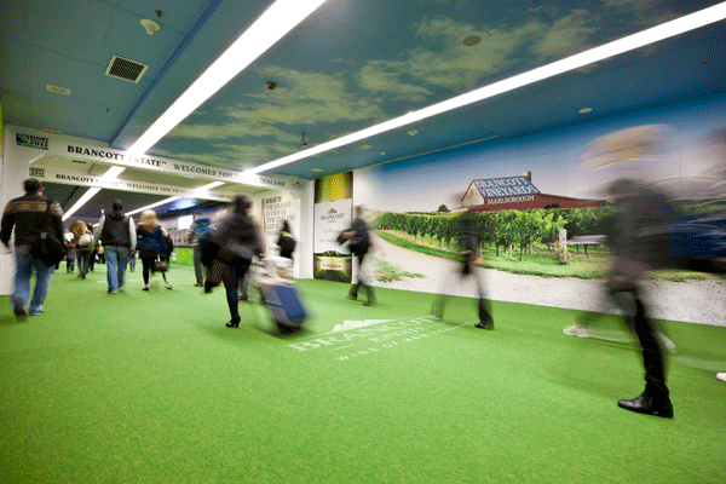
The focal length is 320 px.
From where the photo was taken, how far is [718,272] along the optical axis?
5.63 feet

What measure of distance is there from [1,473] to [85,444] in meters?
0.26

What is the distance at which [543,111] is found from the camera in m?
5.61

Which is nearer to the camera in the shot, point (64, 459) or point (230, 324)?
point (64, 459)

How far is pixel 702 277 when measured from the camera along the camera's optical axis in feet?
15.8

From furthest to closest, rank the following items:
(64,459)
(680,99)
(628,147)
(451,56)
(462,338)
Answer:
(680,99)
(451,56)
(462,338)
(628,147)
(64,459)

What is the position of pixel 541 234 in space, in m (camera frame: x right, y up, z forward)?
(3.59, 0.16, 6.37)

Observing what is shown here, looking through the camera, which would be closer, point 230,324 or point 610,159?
point 610,159

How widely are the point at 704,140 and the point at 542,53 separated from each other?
119 inches

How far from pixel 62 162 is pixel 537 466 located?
13.8 metres

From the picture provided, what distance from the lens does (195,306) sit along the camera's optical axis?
204 inches

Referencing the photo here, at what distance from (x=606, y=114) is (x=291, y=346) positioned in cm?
664

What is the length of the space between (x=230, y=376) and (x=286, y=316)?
1.05 meters

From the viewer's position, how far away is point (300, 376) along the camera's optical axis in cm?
237

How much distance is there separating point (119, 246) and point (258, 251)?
4.14 metres

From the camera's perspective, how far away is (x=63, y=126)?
693 cm

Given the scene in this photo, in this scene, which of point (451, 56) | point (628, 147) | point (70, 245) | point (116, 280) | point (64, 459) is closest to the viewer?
point (64, 459)

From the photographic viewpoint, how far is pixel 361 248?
571 cm

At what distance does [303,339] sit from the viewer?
3.40m

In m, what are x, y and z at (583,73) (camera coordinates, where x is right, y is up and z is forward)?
(3.07, 2.34, 4.40)

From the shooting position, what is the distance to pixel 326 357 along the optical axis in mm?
2812

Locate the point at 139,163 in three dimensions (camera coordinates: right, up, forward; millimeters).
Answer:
(-6035, 2110, 8570)

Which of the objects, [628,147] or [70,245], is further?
[70,245]
